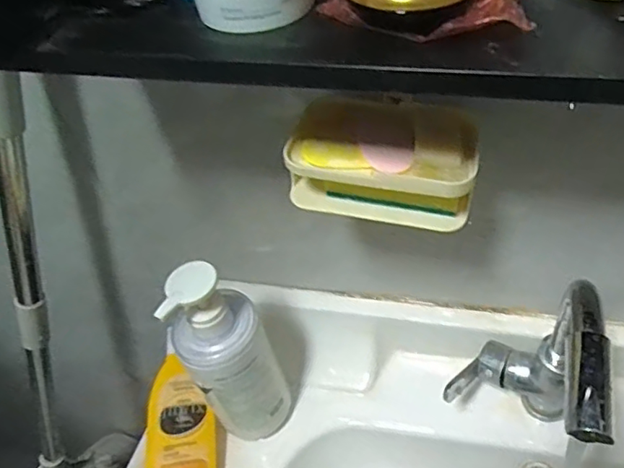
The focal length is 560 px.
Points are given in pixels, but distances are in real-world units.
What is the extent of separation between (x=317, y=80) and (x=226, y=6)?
0.073m

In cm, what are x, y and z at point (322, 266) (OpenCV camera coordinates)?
(1.5, 3.6, 65.1)

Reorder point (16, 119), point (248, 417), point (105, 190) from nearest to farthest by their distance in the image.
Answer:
point (16, 119), point (248, 417), point (105, 190)

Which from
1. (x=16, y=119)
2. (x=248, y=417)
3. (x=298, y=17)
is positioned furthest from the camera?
(x=248, y=417)

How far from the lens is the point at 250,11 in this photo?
0.314m

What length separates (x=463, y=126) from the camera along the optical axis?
0.394m

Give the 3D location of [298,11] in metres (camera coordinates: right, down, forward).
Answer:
(-0.007, -0.132, 0.325)

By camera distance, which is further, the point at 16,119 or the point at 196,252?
the point at 196,252

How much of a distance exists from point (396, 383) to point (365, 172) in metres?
0.356

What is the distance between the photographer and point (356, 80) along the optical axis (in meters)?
0.291

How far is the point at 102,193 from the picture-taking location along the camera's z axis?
2.169 feet

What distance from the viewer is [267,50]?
11.81 inches

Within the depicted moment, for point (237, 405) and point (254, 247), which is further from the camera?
point (254, 247)

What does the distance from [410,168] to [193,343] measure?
26.0 cm

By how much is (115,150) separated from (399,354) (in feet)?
1.243

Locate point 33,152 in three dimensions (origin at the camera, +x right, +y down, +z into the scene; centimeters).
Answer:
(-29.4, -9.0, 64.7)

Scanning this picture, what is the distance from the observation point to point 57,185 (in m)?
0.735

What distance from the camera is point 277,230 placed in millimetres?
616

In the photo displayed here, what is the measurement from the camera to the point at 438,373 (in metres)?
0.640

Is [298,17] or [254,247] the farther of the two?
[254,247]

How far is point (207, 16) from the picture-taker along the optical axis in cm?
32.8

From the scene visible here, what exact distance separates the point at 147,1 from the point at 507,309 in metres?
0.455

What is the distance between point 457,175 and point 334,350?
346 millimetres
